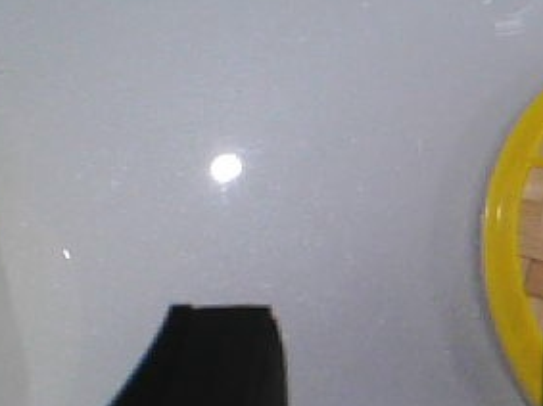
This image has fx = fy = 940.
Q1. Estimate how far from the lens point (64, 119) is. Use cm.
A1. 46.9cm.

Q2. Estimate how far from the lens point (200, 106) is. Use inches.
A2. 18.0in.

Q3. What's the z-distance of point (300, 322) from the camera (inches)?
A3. 15.7in.

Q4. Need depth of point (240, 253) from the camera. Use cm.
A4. 41.9cm.

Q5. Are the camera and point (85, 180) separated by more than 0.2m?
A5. Yes.

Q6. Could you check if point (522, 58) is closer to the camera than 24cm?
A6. No.

